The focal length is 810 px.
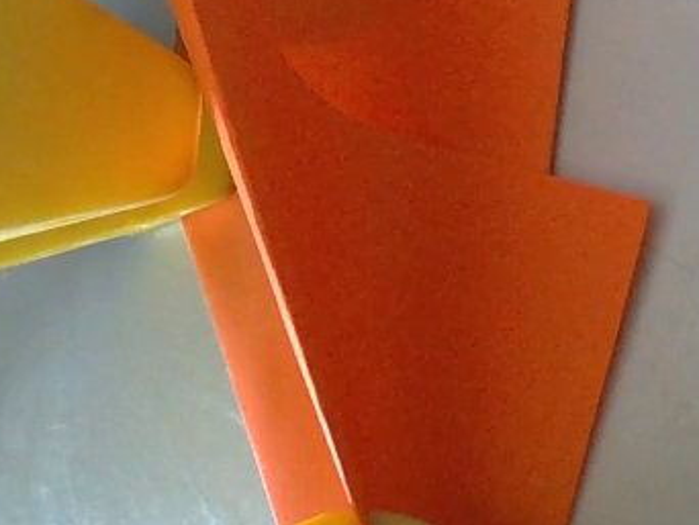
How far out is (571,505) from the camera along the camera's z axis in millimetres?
87

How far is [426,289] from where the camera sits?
0.329 feet

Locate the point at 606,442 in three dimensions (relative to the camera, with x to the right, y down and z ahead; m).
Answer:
(0.027, 0.019, 0.084)

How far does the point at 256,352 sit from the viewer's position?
0.133 meters

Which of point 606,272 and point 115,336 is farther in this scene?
point 115,336

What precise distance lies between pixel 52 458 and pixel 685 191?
0.181 meters

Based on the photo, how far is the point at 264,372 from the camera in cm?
13.1

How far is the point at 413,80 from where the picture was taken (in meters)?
0.105

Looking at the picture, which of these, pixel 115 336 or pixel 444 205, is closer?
pixel 444 205

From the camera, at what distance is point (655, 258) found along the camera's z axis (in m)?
0.080

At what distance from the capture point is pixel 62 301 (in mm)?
207

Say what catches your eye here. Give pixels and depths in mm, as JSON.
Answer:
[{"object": "paper", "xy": [401, 289], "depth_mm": 102}]

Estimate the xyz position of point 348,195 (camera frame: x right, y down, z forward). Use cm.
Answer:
(0.0, -0.9, 10.7)

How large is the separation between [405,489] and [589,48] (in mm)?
56

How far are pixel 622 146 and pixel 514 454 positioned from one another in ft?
0.120

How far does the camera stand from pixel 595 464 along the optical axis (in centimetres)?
8.4

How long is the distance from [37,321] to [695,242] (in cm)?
18.7

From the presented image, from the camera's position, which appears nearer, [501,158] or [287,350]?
[501,158]
